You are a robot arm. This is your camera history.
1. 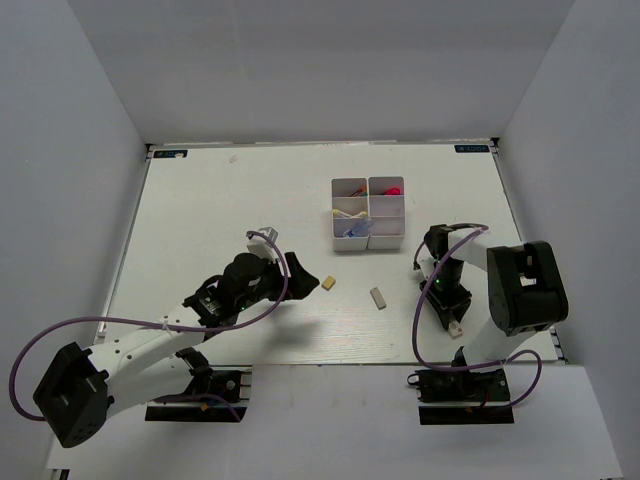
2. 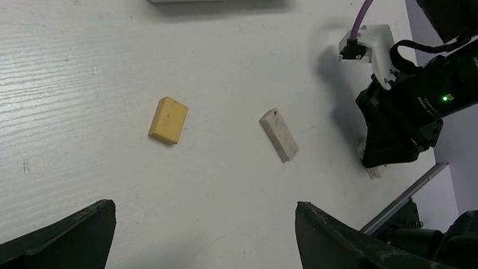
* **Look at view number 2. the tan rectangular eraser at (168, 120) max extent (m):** 0.035
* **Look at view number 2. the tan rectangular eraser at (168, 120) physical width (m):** 0.025
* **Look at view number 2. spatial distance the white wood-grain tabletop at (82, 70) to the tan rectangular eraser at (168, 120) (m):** 0.070
